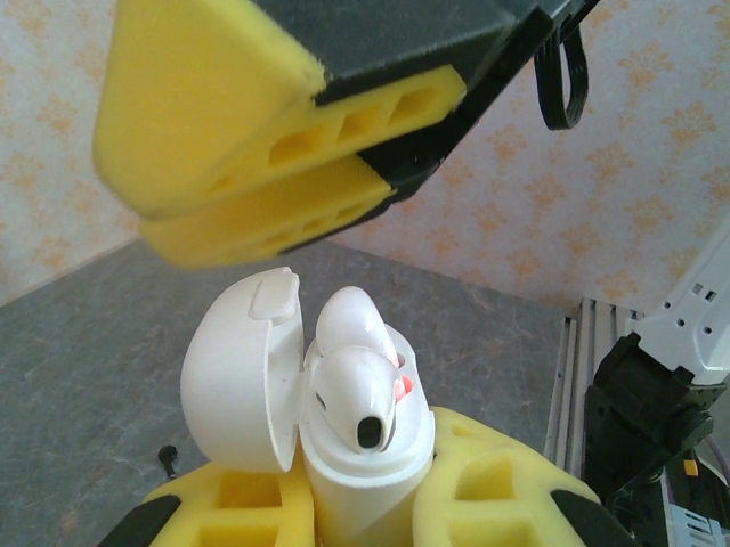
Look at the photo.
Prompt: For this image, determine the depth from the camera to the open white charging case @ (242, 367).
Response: About 5.9 cm.

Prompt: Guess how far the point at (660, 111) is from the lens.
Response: The depth is 56.9 cm.

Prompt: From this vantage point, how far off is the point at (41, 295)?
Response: Roughly 63.2 cm.

